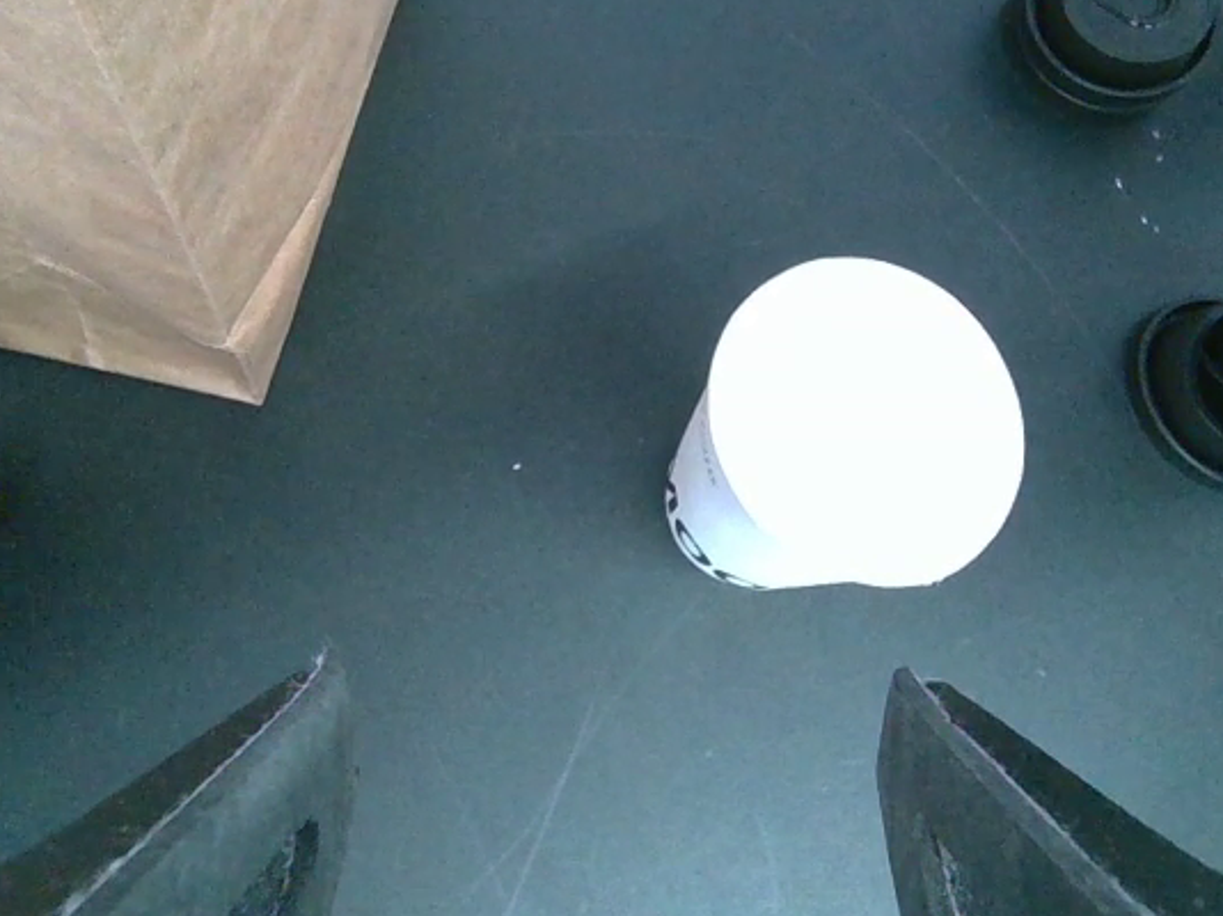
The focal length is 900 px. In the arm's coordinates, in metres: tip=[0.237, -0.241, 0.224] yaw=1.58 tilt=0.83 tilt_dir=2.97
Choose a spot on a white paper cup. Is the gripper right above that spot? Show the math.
White paper cup: at (853, 443)
Going straight down, the gripper lands at: (494, 744)
Offset right in the picture ≈ 0.079 m
Offset up in the picture ≈ 0.071 m
Picture right, in the arm's axes = (cos(yaw), sin(yaw)) = (cos(1.58), sin(1.58)) = (-0.009, 1.000)
Picture up, in the arm's axes = (-sin(yaw), cos(yaw)) = (-1.000, -0.009)
Move = offset right × picture right + offset up × picture up = 0.079 × (-0.009, 1.000) + 0.071 × (-1.000, -0.009) = (-0.072, 0.078) m
Goal = tip + move = (0.237, -0.241) + (-0.072, 0.078) = (0.165, -0.163) m
Length of the move = √((-0.072)² + 0.078²) = 0.106 m
Lined up (within 0.02 m)? 0.106 ≥ 0.02, so no
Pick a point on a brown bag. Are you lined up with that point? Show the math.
Brown bag: at (131, 46)
Going straight down, the gripper lands at: (494, 744)
Offset right in the picture ≈ -0.081 m
Offset up in the picture ≈ 0.112 m
Picture right, in the arm's axes = (cos(yaw), sin(yaw)) = (cos(1.58), sin(1.58)) = (-0.009, 1.000)
Picture up, in the arm's axes = (-sin(yaw), cos(yaw)) = (-1.000, -0.009)
Move = offset right × picture right + offset up × picture up = -0.081 × (-0.009, 1.000) + 0.112 × (-1.000, -0.009) = (-0.111, -0.082) m
Goal = tip + move = (0.237, -0.241) + (-0.111, -0.082) = (0.126, -0.323) m
Length of the move = √((-0.111)² + (-0.082)²) = 0.138 m
Lined up (within 0.02 m)? 0.138 ≥ 0.02, so no
